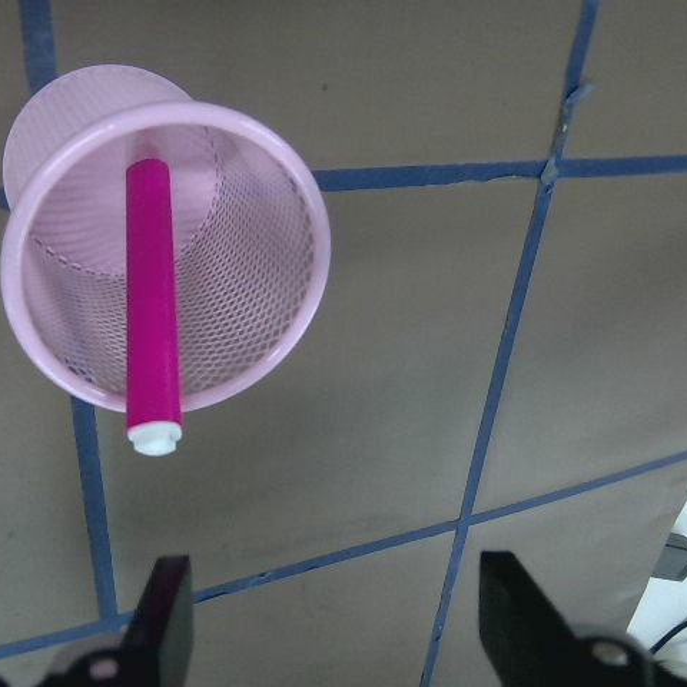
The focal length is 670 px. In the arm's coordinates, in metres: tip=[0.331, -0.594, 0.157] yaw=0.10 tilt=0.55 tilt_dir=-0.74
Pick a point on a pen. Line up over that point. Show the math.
Pen: pixel (149, 301)
Spot straight below the gripper: (167, 308)
Gap right in the picture ~ -0.020 m
Gap up in the picture ~ 0.046 m
Picture right, in the arm's axes = (cos(yaw), sin(yaw)) = (cos(0.10), sin(0.10)) = (0.995, 0.100)
Picture up, in the arm's axes = (-sin(yaw), cos(yaw)) = (-0.100, 0.995)
Move = gap right * picture right + gap up * picture up = -0.020 * (0.995, 0.100) + 0.046 * (-0.100, 0.995) = (-0.025, 0.044) m
Goal = tip + move = (0.331, -0.594) + (-0.025, 0.044) = (0.306, -0.550) m
Distance to move = sqrt((-0.025)**2 + 0.044**2) = 0.051 m
Already lined up (within 0.02 m)? 0.051 >= 0.02, so no
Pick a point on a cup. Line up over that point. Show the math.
Cup: pixel (302, 274)
Spot straight below the gripper: (167, 308)
Gap right in the picture ~ 0.025 m
Gap up in the picture ~ 0.048 m
Picture right, in the arm's axes = (cos(yaw), sin(yaw)) = (cos(0.10), sin(0.10)) = (0.995, 0.100)
Picture up, in the arm's axes = (-sin(yaw), cos(yaw)) = (-0.100, 0.995)
Move = gap right * picture right + gap up * picture up = 0.025 * (0.995, 0.100) + 0.048 * (-0.100, 0.995) = (0.020, 0.050) m
Goal = tip + move = (0.331, -0.594) + (0.020, 0.050) = (0.351, -0.544) m
Distance to move = sqrt(0.020**2 + 0.050**2) = 0.054 m
Already lined up (within 0.02 m)? 0.054 >= 0.02, so no
